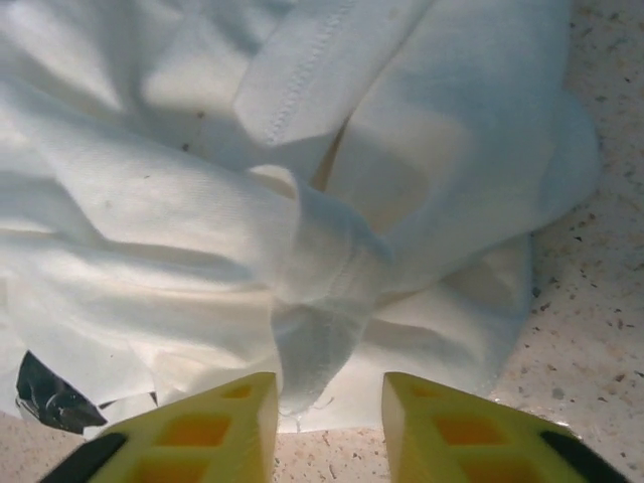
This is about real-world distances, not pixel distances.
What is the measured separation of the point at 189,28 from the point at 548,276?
0.14 m

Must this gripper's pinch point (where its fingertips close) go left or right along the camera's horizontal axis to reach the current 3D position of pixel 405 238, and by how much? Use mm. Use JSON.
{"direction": "right", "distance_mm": 20}

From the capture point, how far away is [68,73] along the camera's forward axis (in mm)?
128

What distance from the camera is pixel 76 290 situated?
125 millimetres

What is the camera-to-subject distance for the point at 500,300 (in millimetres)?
129

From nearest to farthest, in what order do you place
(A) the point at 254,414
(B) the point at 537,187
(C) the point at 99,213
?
(A) the point at 254,414, (B) the point at 537,187, (C) the point at 99,213

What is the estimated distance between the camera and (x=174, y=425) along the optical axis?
71 millimetres

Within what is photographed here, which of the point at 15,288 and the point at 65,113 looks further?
the point at 15,288

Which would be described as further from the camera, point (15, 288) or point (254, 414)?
point (15, 288)

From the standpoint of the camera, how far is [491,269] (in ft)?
0.42

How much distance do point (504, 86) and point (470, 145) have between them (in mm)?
15

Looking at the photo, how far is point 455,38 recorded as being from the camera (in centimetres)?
9.6

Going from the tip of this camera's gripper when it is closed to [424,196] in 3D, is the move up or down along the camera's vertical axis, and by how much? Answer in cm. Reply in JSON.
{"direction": "up", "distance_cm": 4.7}

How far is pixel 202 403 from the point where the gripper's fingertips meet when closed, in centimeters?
3.1

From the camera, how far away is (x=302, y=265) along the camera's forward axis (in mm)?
99

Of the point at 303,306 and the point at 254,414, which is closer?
the point at 254,414

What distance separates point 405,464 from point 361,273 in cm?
4.5

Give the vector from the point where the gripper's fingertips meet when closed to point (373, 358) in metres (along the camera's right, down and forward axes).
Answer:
(0.017, 0.006, 0.048)

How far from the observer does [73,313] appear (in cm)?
12.7

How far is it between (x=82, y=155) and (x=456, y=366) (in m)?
0.14

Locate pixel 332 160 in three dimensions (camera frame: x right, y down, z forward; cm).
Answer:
(0.3, -2.5, 11.7)

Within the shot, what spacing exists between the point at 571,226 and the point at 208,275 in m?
0.11

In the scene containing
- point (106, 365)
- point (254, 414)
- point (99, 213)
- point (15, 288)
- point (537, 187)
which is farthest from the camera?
point (15, 288)

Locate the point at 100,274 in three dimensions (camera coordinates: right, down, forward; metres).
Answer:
(-0.069, 0.009, 0.120)

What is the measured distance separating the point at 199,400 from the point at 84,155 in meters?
0.09

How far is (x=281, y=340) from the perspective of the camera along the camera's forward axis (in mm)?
104

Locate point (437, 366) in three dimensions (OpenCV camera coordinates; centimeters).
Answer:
(3.9, 4.2, 13.6)
